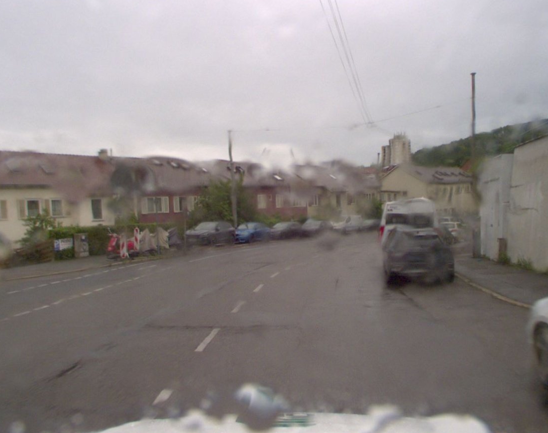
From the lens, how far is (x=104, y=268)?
19039 millimetres

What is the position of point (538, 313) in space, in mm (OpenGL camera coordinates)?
(2477, -899, -4526)

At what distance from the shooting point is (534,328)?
4708mm

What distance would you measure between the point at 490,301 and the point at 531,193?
7020 millimetres

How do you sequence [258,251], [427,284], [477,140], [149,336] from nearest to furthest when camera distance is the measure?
[149,336] < [427,284] < [258,251] < [477,140]

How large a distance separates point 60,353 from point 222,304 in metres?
4.28

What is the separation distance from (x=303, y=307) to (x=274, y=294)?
71.7 inches

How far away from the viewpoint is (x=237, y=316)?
8631 mm

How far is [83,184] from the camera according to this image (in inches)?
1484

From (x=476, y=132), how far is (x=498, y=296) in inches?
883

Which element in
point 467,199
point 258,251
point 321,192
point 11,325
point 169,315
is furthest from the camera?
point 467,199

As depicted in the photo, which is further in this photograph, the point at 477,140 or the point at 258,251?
the point at 477,140

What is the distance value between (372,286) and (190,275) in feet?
19.4

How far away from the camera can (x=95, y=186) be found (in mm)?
38189

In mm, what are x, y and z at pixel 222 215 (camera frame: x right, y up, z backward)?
(-4036, 84, -37452)

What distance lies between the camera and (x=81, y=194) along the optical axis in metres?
36.1

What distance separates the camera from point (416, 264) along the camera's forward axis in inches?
505

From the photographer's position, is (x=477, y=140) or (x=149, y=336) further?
(x=477, y=140)

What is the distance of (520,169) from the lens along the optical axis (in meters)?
16.7

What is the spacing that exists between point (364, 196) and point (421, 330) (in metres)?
59.4

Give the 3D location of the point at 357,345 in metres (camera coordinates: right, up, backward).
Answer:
(1.11, -1.70, -6.42)

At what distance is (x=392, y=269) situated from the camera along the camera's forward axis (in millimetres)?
13088

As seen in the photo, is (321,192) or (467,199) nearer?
(321,192)
